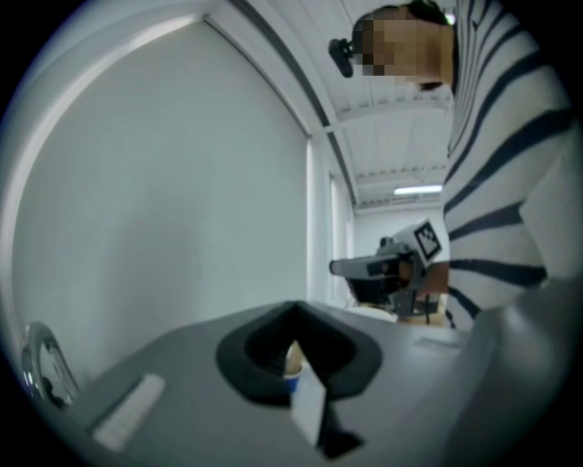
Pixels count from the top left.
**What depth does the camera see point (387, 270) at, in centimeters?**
17.3 centimeters, roughly.

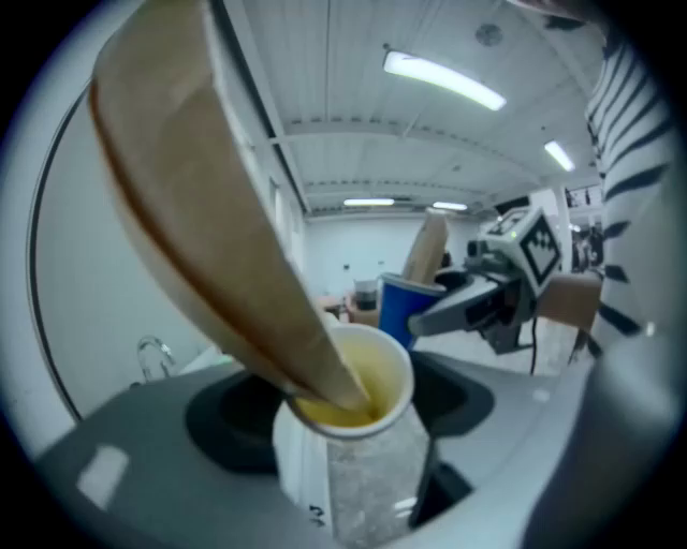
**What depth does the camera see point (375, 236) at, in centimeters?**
460.0 centimeters, roughly.

